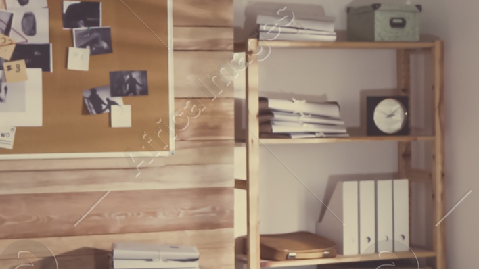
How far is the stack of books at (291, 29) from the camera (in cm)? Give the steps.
Edges: (256, 27), (336, 33)
Real span ≈ 30.6 cm
Apparent span = √((336 − 256)² + (33 − 27)²) = 80 px
Focal length ≈ 1170 px
Depth = focal length × real span ÷ apparent span = 1170 × 30.6 ÷ 80 = 447.5 cm
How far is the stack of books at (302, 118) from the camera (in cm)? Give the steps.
Edges: (258, 116), (343, 118)
Real span ≈ 32.3 cm
Apparent span = √((343 − 258)² + (118 − 116)²) = 85 px
Depth = focal length × real span ÷ apparent span = 1170 × 32.3 ÷ 85 = 444.6 cm
